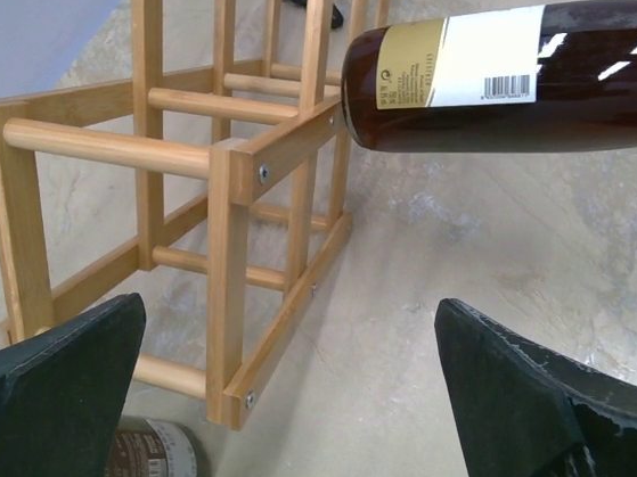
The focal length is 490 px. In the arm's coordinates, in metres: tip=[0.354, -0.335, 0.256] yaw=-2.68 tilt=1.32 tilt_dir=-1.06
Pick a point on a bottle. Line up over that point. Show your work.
Bottle: at (617, 73)
Where the gripper would land: (354, 407)
Error right in the image: about 0.135 m
Error up in the image: about 0.113 m
Image right, in the arm's axes = (cos(yaw), sin(yaw)) = (cos(-2.68), sin(-2.68)) = (-0.895, -0.445)
Image up, in the arm's axes = (-sin(yaw), cos(yaw)) = (0.445, -0.895)
Move = error right * image right + error up * image up = 0.135 * (-0.895, -0.445) + 0.113 * (0.445, -0.895) = (-0.071, -0.161) m
Target = tip + move = (0.354, -0.335) + (-0.071, -0.161) = (0.283, -0.496) m
Length of the move = sqrt((-0.071)^2 + (-0.161)^2) = 0.176 m
Lined up before moving (within 0.02 m)? 0.176 >= 0.02, so no
